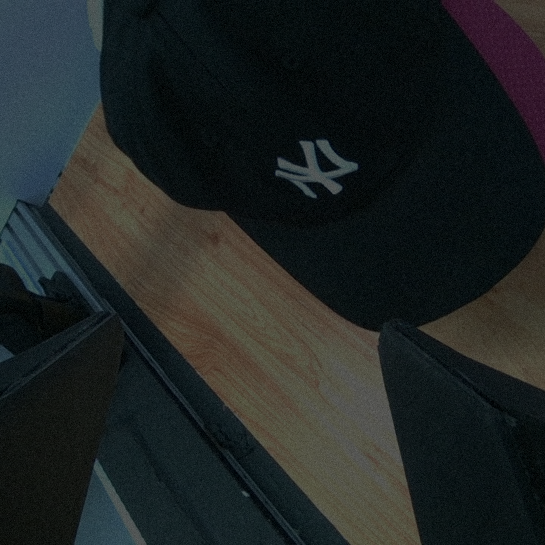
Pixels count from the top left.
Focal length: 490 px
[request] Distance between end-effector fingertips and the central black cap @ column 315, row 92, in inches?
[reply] About 4.7 in.
